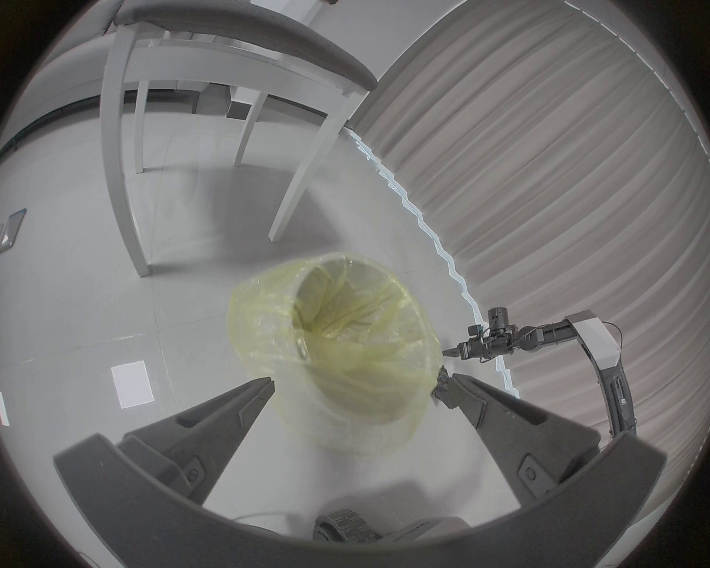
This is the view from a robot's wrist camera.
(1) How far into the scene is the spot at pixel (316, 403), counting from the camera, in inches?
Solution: Roughly 6.0 in from the viewpoint.
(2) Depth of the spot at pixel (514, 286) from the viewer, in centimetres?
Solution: About 104.8 cm.
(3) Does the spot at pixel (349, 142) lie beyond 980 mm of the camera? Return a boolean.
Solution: True
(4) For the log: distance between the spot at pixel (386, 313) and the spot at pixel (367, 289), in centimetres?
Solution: 5.5 cm or so.
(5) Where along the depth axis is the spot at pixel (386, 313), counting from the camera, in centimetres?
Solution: About 33.8 cm.
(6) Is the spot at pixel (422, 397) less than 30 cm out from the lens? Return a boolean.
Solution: True
